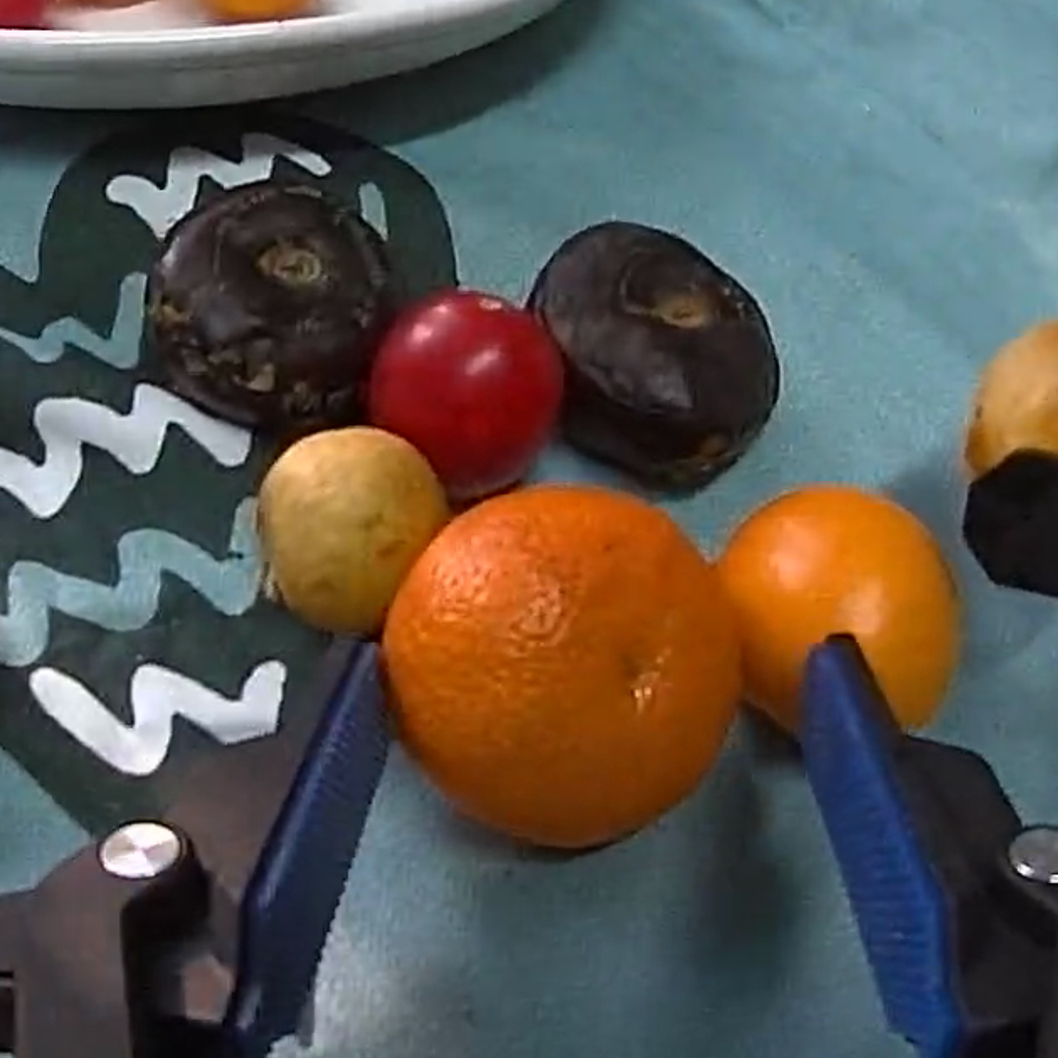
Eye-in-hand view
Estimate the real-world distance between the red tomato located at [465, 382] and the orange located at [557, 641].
roughly 5 cm
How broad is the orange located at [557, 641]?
roughly 4 cm
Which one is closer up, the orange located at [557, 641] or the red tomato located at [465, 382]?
the orange
